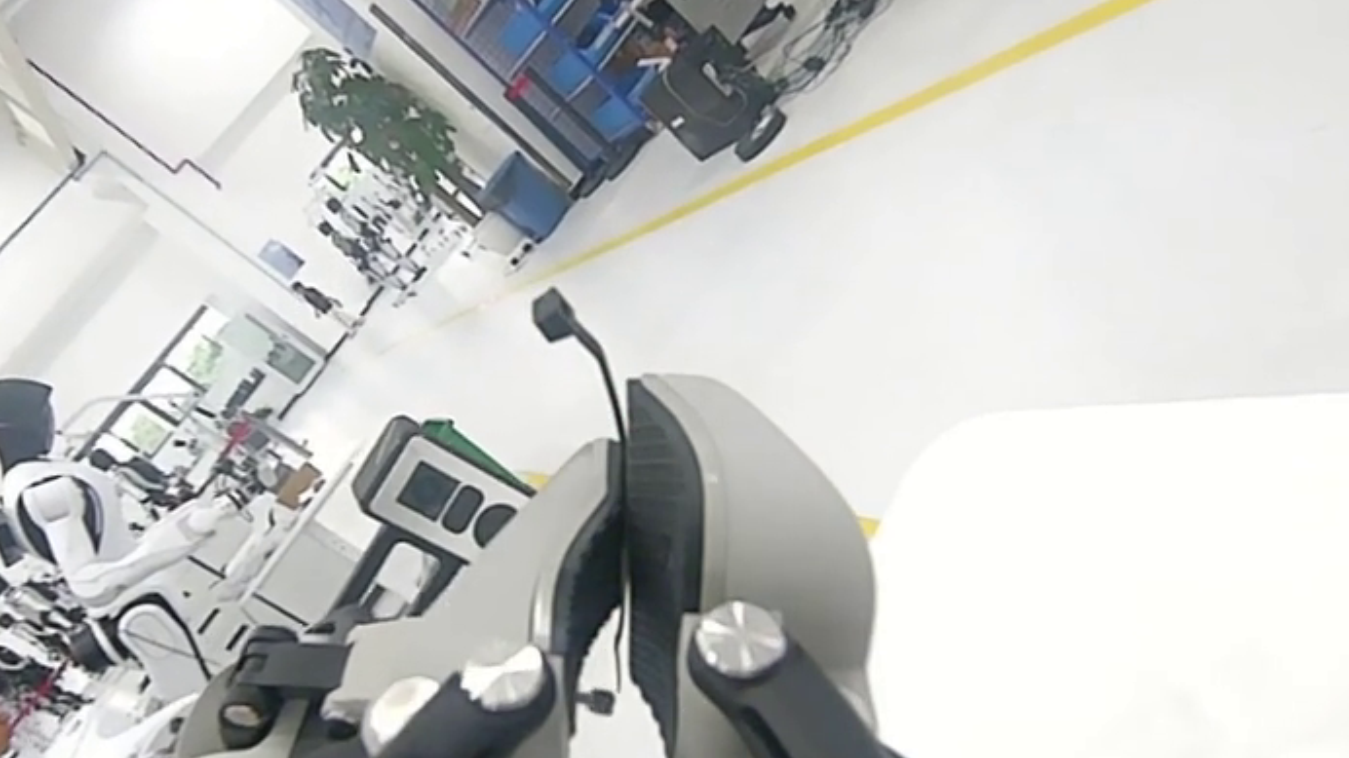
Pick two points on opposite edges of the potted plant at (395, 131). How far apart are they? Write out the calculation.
Physical size: about 120.0 cm
Edge pixels: (294, 73), (466, 173)
Apparent size = sqrt((466 - 294)^2 + (173 - 73)^2) = 199 px
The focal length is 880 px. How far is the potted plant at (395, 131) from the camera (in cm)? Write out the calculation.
Distance from the camera = focal length * physical size / apparent size = 880 * 120.0 / 199 = 530.7 cm
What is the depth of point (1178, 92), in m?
1.697
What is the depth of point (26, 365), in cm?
591.5
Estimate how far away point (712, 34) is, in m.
3.758
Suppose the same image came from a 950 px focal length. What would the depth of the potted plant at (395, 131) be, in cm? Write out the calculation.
Distance from the camera = focal length * physical size / apparent size = 950 * 120.0 / 199 = 572.9 cm
